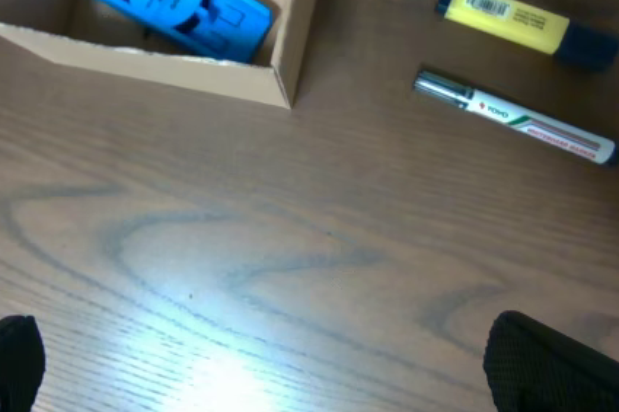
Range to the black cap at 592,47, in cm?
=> The depth of the black cap at 592,47 is 30.1 centimetres.
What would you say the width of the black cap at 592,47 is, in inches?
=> The physical width of the black cap at 592,47 comes out to 0.9 inches.
